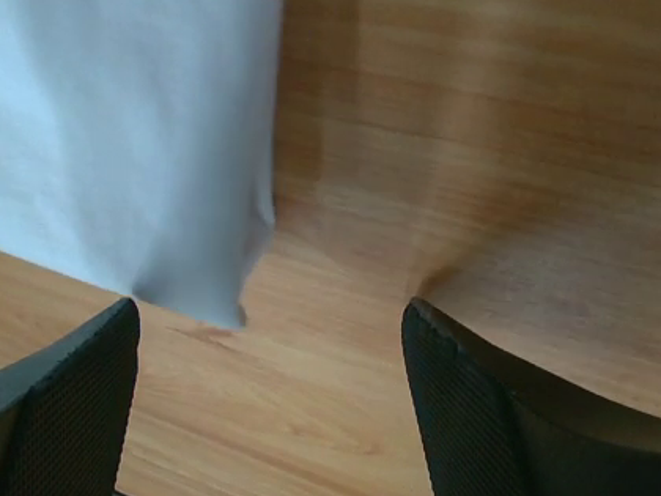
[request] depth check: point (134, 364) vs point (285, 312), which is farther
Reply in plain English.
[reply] When point (134, 364) and point (285, 312) are compared by camera distance, the farther is point (285, 312).
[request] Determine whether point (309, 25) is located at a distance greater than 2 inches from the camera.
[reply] Yes.
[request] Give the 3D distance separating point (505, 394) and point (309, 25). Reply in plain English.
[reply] A string stretched from point (505, 394) to point (309, 25) would measure 2.8 inches.
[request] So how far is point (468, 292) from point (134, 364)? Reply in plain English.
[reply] From point (468, 292) to point (134, 364) it is 3.2 inches.
